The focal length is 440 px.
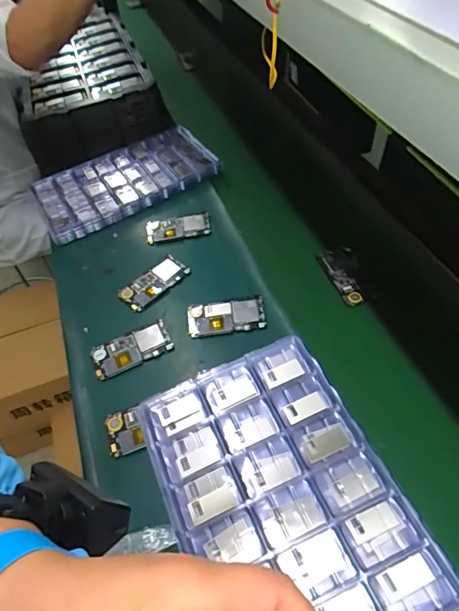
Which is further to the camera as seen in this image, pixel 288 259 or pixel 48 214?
pixel 288 259

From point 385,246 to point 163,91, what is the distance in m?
0.714

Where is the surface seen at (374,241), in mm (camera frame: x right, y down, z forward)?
(234, -103, 710)

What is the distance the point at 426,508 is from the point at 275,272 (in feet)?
2.846

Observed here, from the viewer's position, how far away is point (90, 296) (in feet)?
2.416

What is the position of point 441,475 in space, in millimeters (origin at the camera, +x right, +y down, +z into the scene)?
(295, 238, 615)

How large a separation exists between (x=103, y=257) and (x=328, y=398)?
1.642ft

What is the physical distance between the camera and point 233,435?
0.452 m

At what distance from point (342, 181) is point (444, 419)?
780 millimetres

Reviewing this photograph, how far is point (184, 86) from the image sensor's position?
3.582ft

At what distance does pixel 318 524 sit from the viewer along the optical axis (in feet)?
1.300

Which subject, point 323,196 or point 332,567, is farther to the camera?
point 323,196

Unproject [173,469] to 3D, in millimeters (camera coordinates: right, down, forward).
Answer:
(-56, 165, 442)

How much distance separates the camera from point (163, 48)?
101.0 cm

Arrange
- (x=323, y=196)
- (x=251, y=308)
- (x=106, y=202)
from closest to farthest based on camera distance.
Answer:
1. (x=251, y=308)
2. (x=106, y=202)
3. (x=323, y=196)

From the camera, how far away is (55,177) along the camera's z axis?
835 millimetres

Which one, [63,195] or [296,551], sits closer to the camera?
[296,551]

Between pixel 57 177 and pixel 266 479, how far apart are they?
687mm

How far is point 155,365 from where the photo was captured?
0.656 meters

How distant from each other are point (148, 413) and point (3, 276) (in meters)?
1.246

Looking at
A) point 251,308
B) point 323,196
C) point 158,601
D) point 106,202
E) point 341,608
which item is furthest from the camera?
point 323,196

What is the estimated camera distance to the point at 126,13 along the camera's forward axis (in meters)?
1.002

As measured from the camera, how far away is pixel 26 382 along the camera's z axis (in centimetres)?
113.7
